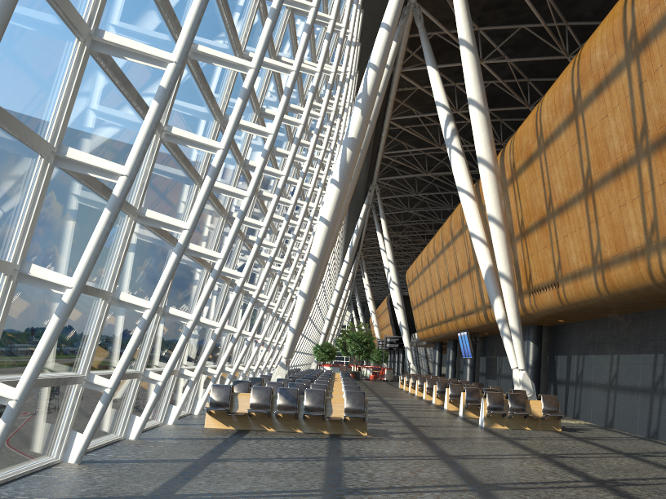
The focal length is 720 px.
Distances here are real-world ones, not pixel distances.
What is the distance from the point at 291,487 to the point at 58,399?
307 cm

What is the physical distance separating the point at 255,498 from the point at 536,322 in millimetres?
18167

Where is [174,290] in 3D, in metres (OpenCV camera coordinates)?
(-2.78, 0.73, 12.65)

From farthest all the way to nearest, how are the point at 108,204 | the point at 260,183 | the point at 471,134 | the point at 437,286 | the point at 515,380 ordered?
1. the point at 471,134
2. the point at 437,286
3. the point at 515,380
4. the point at 260,183
5. the point at 108,204

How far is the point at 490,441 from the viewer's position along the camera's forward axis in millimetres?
13949

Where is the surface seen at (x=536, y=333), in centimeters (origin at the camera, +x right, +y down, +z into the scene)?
(716, 296, 2508)

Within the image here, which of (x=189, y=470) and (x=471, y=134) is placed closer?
(x=189, y=470)

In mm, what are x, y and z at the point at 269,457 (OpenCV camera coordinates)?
(-928, 3035, 10230)

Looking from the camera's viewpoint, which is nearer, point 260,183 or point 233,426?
point 233,426

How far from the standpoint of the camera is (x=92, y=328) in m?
9.12

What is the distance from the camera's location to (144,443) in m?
11.1

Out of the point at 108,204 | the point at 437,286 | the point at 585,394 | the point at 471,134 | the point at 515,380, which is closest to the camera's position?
the point at 108,204

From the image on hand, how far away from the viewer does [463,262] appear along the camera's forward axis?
98.4 ft

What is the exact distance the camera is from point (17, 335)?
7088mm

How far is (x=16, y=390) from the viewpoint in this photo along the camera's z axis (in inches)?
252

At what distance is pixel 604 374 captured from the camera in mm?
19646

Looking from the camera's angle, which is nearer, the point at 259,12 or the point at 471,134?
the point at 259,12

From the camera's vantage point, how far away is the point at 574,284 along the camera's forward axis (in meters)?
17.2

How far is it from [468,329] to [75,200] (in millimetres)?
26420

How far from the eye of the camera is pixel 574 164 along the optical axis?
15997mm

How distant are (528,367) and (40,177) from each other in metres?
21.2

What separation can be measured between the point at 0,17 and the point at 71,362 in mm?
5504

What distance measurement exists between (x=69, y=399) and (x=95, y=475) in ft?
4.12
